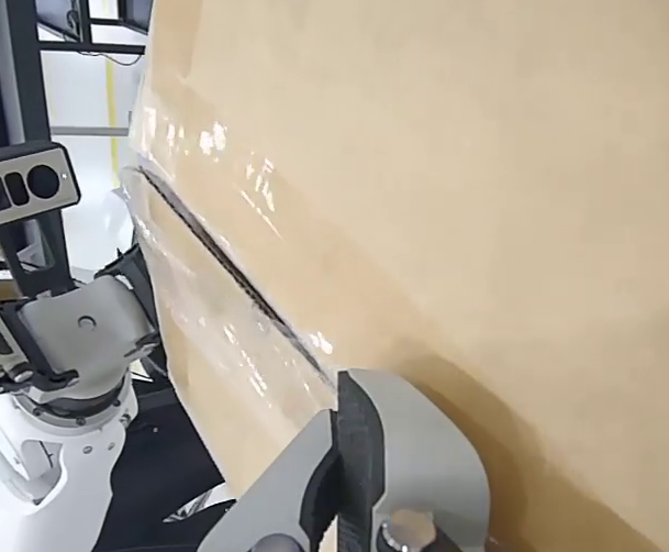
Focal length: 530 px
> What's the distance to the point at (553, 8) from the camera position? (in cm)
8.6 centimetres
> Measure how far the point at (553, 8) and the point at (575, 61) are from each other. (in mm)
9 millimetres
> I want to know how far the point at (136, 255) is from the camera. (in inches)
11.5 inches
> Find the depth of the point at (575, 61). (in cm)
8.4 centimetres
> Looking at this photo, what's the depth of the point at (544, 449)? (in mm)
96 millimetres
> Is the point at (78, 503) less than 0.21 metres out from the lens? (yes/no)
No
